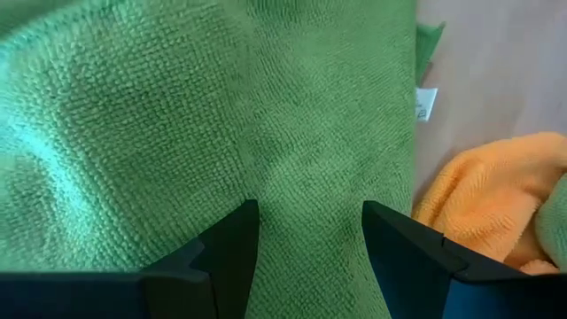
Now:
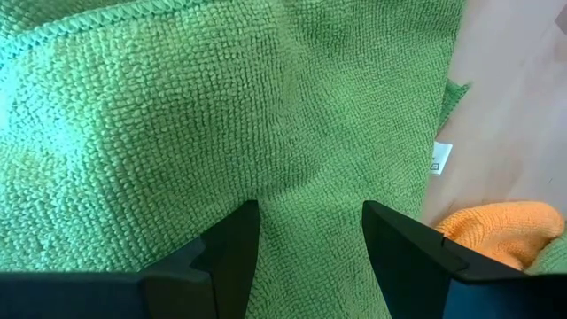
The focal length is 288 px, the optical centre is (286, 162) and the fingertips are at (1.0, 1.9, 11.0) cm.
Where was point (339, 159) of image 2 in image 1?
[315, 125]
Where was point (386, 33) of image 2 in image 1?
out of view
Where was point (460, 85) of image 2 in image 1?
[434, 26]
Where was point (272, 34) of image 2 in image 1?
[217, 11]
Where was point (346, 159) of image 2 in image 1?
[322, 124]
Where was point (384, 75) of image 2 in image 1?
[347, 33]
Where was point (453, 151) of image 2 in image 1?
[439, 95]
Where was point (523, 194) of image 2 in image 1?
[529, 125]
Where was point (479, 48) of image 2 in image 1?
out of view
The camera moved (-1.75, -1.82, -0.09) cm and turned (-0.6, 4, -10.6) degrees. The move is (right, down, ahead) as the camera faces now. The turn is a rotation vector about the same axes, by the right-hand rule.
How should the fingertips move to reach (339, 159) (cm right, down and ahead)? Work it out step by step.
Same point in image 1: (315, 125)
Lens distortion: small
With the camera's turn undone = (315, 125) rotated by (0.6, -4, 10.6) degrees = (301, 126)
Disparity in x = 301 - 339 = -38 px
Pixels from centre = 301 - 286 = 15 px
Depth = (focal length × move right - pixels from centre × move ahead) / disparity = (288 × (-1.75) - 15 × (-0.09)) / (-38) = (-504 - (-1.35)) / (-38) = -502.65 / (-38) = 13.2 cm
Right of the camera = (x - centre x) × depth / focal length = (339 - 286) × 13.2 / 288 = 2.4 cm
Down from the camera = (y - centre y) × depth / focal length = (159 - 162) × 13.2 / 288 = -0.1 cm
Offset = (right, down, depth) - fingertips = (2.4, -0.1, 13.2) - (1.0, 1.9, 11.0) = (1.4, -2.0, 2.2) cm
Between the fingers? no
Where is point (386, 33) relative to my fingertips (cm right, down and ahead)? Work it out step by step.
Same point in image 1: out of view, so can't triangulate
Estimated depth ≈ 13.2 cm
Right of the camera = (x - centre x) × depth / focal length = (386 - 286) × 13.2 / 288 = 4.6 cm
Down from the camera = (y - centre y) × depth / focal length = (33 - 162) × 13.2 / 288 = -5.9 cm
Offset = (right, down, depth) - fingertips = (4.6, -5.9, 13.2) - (1.0, 1.9, 11.0) = (3.6, -7.8, 2.2) cm
Between the fingers? no
